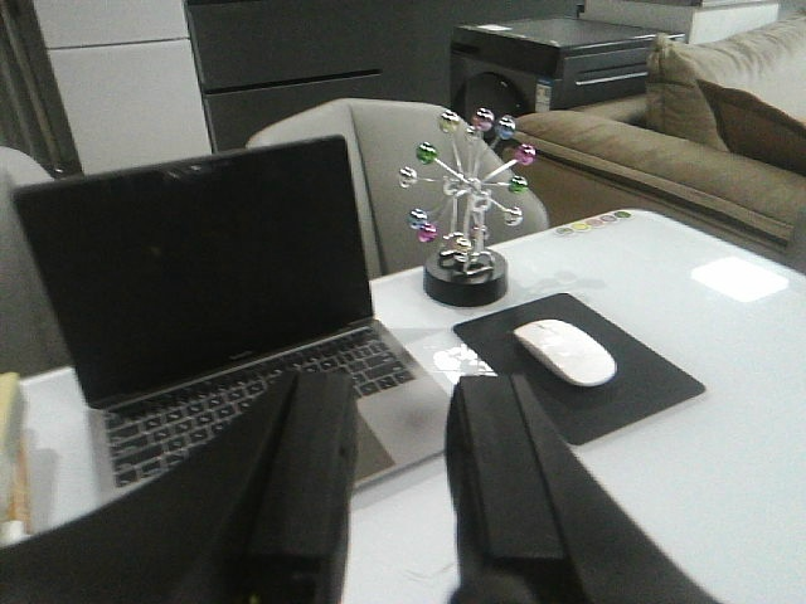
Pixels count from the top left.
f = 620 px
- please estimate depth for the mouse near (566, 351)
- 0.610 metres.
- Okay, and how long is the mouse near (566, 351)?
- 0.105 metres.
